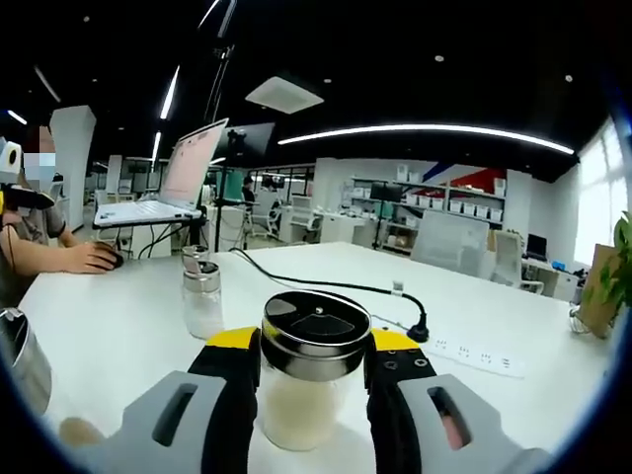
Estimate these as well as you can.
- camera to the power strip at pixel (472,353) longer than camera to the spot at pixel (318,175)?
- No.
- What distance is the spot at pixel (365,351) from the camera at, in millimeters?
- 90 millimeters.
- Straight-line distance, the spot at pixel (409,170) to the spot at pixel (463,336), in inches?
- 208.1 inches.
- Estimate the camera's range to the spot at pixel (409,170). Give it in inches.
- 185.7 inches.
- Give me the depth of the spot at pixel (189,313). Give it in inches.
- 8.0 inches.
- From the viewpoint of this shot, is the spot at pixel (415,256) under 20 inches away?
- No.
